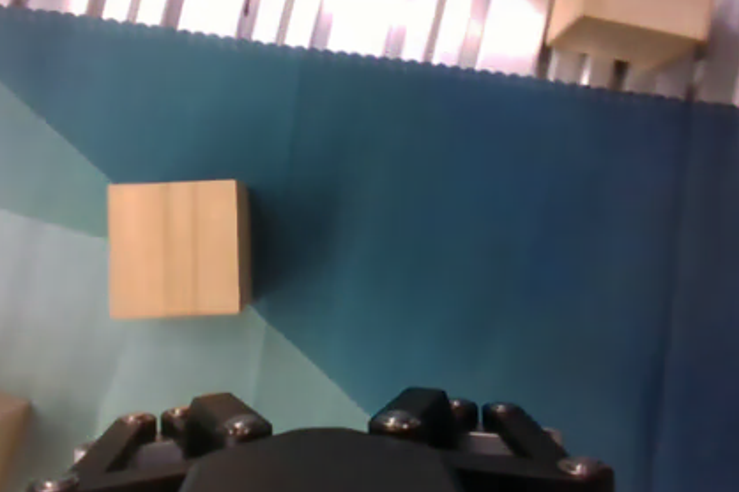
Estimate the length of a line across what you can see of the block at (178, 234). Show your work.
Actual size ≈ 5.8 cm
Endpoints: (177, 183), (180, 316)
Apparent size = √((180 - 177)² + (316 - 183)²) = 133 px
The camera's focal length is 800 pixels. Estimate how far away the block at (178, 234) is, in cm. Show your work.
Depth = focal length · actual size / apparent size = 800 · 5.8 / 133 = 34.9 cm
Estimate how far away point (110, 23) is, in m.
0.408
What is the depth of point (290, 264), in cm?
40.7
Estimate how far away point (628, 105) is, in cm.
41.1
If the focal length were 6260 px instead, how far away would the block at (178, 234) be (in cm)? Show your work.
Depth = focal length · actual size / apparent size = 6260 · 5.8 / 133 = 273.0 cm
